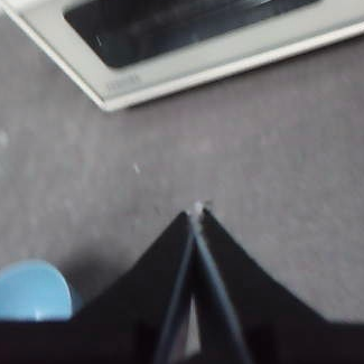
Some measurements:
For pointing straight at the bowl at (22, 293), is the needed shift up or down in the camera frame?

down

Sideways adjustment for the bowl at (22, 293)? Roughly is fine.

left: 15 cm

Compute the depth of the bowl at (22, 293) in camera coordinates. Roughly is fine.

43 cm

